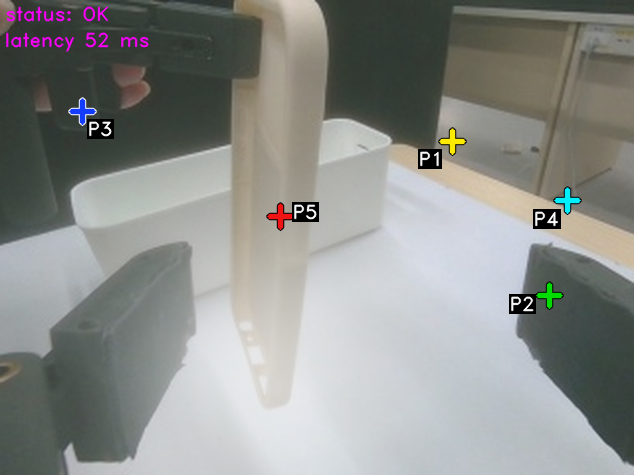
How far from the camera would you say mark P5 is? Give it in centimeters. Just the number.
14.7
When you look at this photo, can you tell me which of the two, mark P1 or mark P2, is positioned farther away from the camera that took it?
mark P1
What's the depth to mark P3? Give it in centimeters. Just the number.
17.2
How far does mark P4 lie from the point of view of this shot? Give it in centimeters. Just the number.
181.8
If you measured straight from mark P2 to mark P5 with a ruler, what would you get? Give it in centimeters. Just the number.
8.7
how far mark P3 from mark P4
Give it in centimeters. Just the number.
201.5
